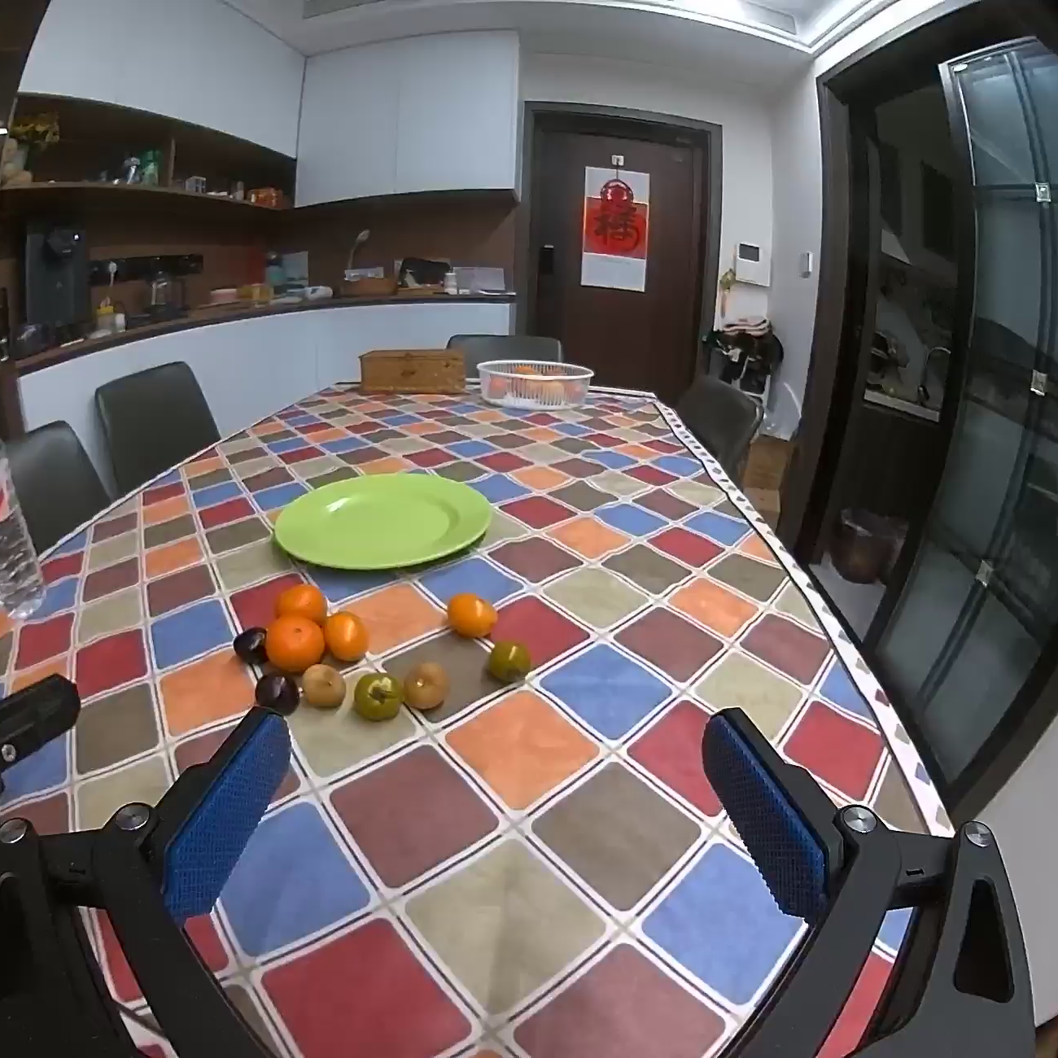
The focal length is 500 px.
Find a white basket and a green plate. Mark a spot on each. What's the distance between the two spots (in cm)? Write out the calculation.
White basket: pixel (509, 383), depth ≈ 98.9 cm
Green plate: pixel (373, 519), depth ≈ 51.4 cm
Difference across the image ≈ 35.6 cm
Depth difference = 98.9 − 51.4 = 47.5 cm
Total distance = √(difference across the image² + depth difference²) = √(35.6² + 47.5²) = 59.4 cm
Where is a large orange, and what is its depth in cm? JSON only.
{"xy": [296, 644], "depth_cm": 30.2}
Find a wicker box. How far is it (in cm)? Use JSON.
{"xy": [387, 369], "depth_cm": 111.7}
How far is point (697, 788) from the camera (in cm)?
24.3
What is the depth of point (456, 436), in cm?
81.2
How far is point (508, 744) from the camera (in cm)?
27.4
